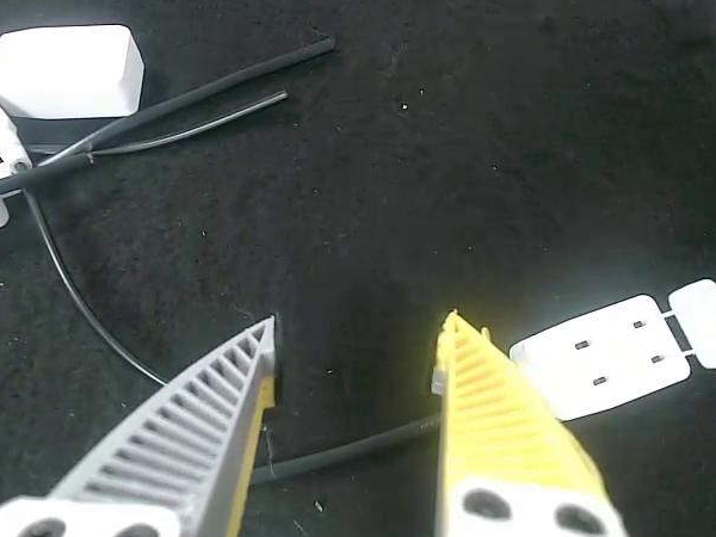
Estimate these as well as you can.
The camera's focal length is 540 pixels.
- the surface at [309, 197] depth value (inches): 8.0
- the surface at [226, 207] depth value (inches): 7.8
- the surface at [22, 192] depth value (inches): 7.4
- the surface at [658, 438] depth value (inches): 7.3
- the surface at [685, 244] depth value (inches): 8.4
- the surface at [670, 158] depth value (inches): 8.9
